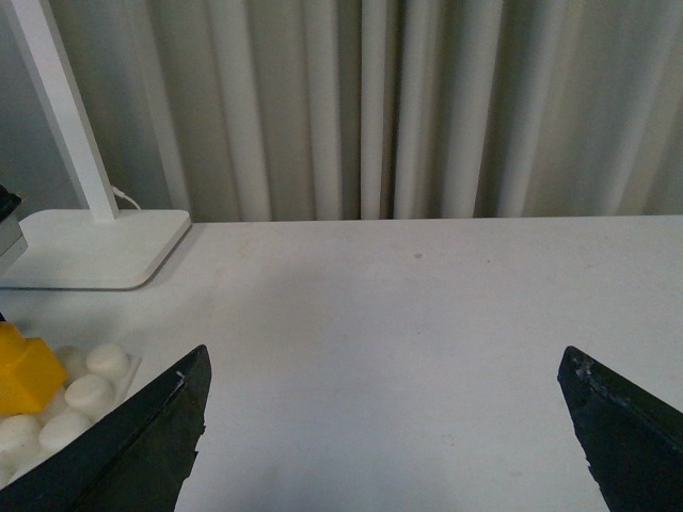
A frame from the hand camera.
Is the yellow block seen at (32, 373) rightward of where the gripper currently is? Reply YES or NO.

NO

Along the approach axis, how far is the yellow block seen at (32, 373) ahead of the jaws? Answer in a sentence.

The axial distance from the jaws to the yellow block seen at (32, 373) is 4.2in.

